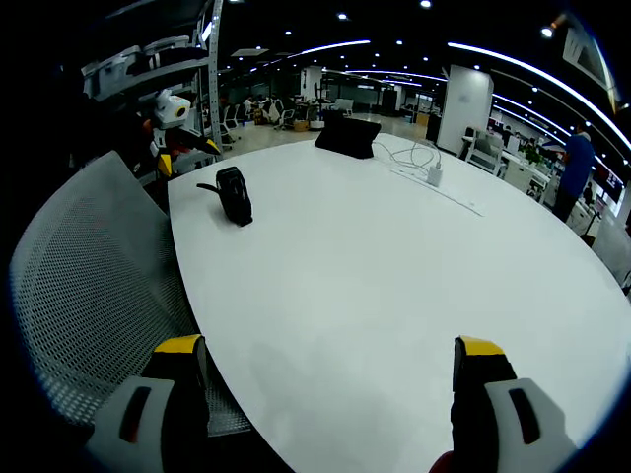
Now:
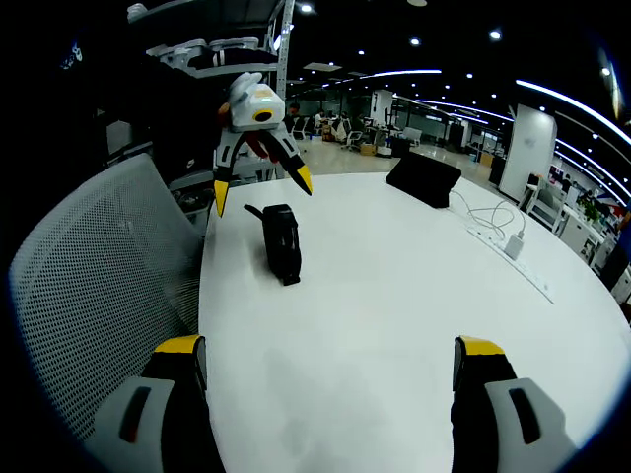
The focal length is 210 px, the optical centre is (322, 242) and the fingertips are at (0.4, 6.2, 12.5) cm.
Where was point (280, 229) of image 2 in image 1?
[232, 182]
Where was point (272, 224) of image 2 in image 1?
[225, 182]
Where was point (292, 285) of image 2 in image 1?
[245, 226]
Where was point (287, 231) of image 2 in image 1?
[237, 182]
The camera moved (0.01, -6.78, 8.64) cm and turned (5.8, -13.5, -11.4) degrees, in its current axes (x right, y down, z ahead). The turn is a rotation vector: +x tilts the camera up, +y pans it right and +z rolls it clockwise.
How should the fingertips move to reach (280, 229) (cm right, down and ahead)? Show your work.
Same point in image 1: (232, 182)
Lens distortion: too large to triangulate
Depth by eye ≈ 26.6 cm
Right of the camera = (x − centre x) × depth ÷ focal length = (280 − 322) × 26.6 ÷ 210 = -5.3 cm
Down from the camera = (y − centre y) × depth ÷ focal length = (229 − 242) × 26.6 ÷ 210 = -1.6 cm
Offset = (right, down, depth) − fingertips = (-5.3, -1.6, 26.6) − (0.4, 6.2, 12.5) = (-5.7, -7.8, 14.1) cm
If I closed now, would that point be between the fingertips? no
